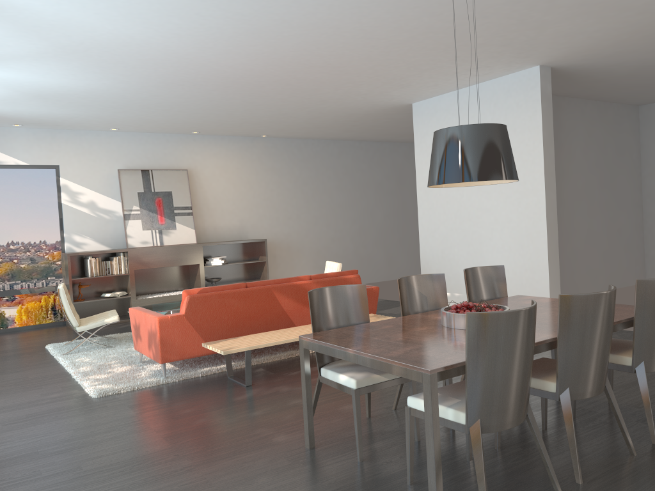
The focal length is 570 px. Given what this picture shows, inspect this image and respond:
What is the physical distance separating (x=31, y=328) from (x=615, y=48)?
8997 mm

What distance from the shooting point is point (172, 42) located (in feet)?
17.2

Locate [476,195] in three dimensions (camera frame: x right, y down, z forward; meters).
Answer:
(2.04, -0.62, 7.74)

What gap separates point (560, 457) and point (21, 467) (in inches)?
128

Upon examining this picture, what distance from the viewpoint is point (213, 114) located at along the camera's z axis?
8661 millimetres

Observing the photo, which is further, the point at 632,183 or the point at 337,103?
the point at 632,183

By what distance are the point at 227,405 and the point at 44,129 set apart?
21.6 ft

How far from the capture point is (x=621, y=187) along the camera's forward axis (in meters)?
9.72

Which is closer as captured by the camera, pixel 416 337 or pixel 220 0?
pixel 416 337

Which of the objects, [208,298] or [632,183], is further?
[632,183]

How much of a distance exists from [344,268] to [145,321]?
7.07 meters

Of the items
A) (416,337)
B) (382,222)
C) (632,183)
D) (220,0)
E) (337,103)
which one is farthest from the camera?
(382,222)

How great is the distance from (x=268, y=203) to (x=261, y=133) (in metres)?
1.40

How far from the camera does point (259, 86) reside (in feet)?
23.2

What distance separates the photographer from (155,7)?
4.38 metres

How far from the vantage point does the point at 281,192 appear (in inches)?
448

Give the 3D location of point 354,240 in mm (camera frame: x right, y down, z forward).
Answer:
(579, 3, 12377)

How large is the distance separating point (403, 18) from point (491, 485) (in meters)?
3.78

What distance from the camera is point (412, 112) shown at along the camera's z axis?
939 centimetres

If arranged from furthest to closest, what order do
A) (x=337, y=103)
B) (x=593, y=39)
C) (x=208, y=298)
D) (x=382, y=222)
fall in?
(x=382, y=222) → (x=337, y=103) → (x=593, y=39) → (x=208, y=298)

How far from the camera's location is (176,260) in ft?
31.1

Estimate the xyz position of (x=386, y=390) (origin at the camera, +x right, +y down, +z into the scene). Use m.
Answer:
(0.49, 1.24, 4.66)

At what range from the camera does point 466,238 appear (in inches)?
313
